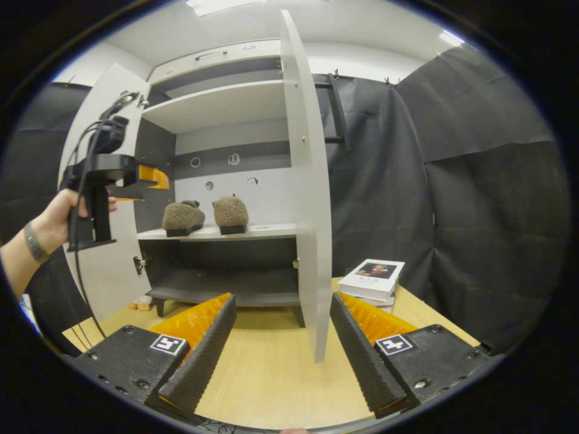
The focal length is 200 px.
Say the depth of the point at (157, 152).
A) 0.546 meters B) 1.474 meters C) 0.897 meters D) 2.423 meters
A
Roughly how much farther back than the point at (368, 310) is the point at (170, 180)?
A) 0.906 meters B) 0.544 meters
B
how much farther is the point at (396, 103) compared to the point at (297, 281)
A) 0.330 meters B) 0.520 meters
A
